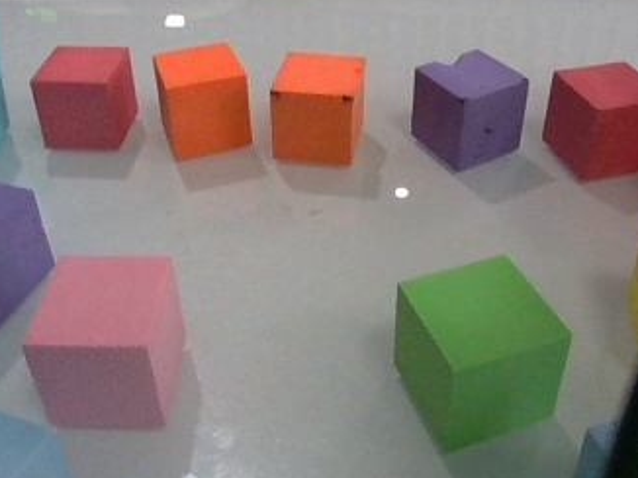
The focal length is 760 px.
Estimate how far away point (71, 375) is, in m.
0.36
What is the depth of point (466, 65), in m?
0.56
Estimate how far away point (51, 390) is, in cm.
36.7
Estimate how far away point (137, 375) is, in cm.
35.9
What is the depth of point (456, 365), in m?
0.34
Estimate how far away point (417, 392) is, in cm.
38.0
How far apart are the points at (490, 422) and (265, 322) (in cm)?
14.3
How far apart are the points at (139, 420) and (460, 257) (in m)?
0.25
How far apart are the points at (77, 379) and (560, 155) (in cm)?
37.3
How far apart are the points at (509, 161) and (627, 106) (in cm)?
9.0
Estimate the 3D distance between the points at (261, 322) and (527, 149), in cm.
25.6
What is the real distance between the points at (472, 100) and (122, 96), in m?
0.26
